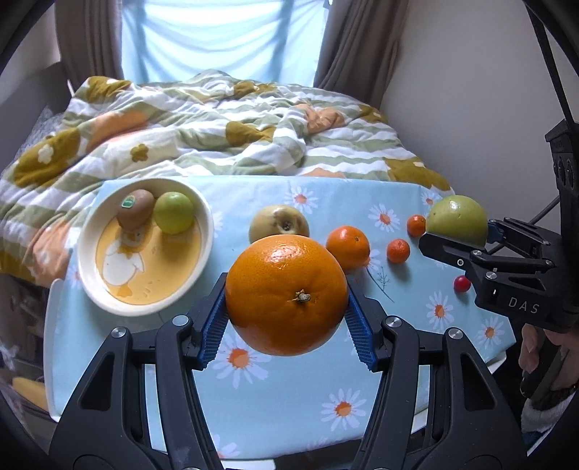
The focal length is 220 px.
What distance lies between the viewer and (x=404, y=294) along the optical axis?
0.271m

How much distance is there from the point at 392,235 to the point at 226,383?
0.315 m

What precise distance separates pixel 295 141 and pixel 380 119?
628mm

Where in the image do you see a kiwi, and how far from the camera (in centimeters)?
[135, 209], 24.0 centimeters

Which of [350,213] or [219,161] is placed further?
[219,161]

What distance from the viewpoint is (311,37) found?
3.499ft

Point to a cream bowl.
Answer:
[91,278]

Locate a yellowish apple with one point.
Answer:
(279, 222)

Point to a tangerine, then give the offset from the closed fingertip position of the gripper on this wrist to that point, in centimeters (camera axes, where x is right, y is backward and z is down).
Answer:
(348, 248), offset (7.2, -12.4, -0.3)

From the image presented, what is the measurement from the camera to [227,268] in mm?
260

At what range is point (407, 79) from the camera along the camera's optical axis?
0.926 metres

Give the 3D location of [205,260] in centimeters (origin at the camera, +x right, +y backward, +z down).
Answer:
(-8.7, -22.4, 4.2)

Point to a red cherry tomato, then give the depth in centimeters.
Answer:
[461, 283], 27.3 centimeters

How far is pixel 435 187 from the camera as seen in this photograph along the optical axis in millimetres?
565

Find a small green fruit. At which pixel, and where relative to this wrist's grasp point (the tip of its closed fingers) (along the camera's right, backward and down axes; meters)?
(174, 212), offset (-0.133, -0.111, -0.044)

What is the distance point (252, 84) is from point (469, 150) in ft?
3.523

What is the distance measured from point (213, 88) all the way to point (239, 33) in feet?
1.714

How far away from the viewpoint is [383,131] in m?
0.866

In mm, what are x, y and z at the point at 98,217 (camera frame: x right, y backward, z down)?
(-268, -233, -4)

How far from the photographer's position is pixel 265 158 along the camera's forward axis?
56.9cm

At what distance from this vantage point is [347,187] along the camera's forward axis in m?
0.381

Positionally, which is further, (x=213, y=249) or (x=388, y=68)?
(x=388, y=68)

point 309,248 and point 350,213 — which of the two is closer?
point 309,248
